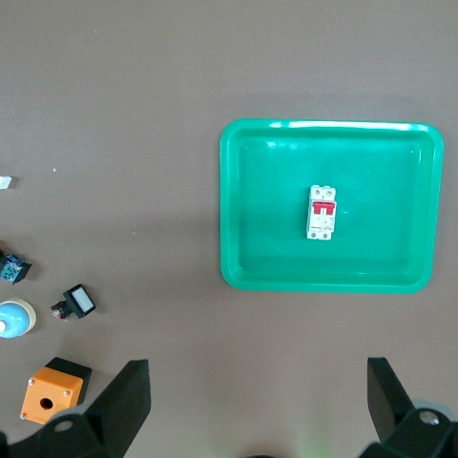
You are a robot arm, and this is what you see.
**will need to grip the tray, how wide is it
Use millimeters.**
330

